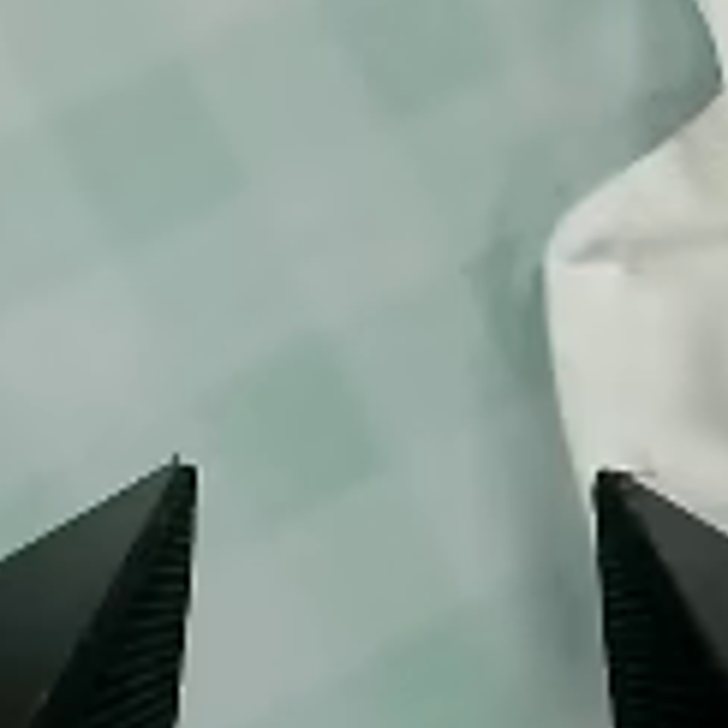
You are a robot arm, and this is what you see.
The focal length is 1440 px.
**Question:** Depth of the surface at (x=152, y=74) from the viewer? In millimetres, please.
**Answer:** About 355 millimetres.

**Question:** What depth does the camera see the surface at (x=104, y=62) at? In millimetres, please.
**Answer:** 353 millimetres or so.

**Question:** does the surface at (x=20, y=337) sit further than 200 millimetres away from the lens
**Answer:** yes

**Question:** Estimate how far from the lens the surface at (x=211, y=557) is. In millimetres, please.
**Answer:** Close to 355 millimetres.

